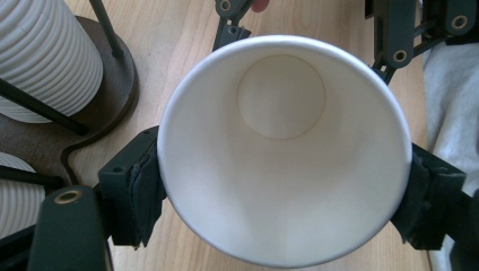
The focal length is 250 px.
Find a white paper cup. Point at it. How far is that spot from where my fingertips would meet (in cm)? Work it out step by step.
Where the fingertips would meet: pixel (261, 149), depth ≈ 11.2 cm
White paper cup: pixel (285, 140), depth ≈ 12.8 cm
Forward = object depth - fingertip depth = 12.8 - 11.2 = 1.6 cm
Right of the fingertips ≈ 1.4 cm
Down from the fingertips ≈ -0.4 cm
Total distance = sqrt(forward^2 + right^2 + down^2) = sqrt(1.6^2 + 1.4^2 + (-0.4)^2) = 2.2 cm
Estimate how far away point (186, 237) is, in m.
0.169
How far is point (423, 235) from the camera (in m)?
0.068
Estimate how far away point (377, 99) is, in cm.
6.8
